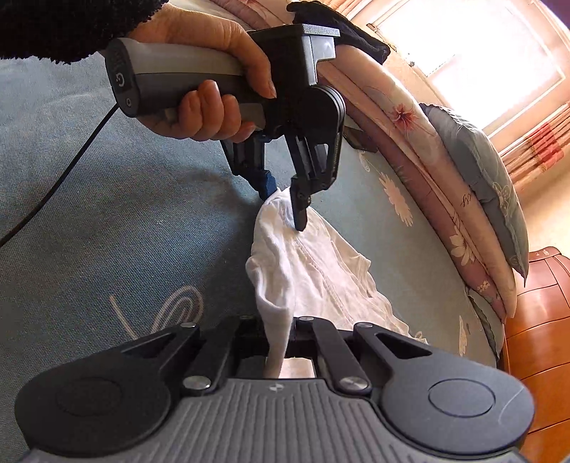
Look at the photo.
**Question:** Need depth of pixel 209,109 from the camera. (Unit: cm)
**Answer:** approximately 12.7cm

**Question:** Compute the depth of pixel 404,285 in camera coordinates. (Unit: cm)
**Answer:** approximately 40.8cm

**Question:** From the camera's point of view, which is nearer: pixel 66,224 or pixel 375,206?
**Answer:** pixel 66,224

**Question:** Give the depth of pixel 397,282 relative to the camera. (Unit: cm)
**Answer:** approximately 39.7cm

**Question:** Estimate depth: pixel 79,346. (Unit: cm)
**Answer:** approximately 11.6cm

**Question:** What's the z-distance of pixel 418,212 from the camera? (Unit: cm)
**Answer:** approximately 70.9cm

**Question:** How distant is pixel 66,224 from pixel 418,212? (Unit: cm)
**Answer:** approximately 80.8cm

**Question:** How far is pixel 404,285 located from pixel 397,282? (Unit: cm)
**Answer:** approximately 2.3cm

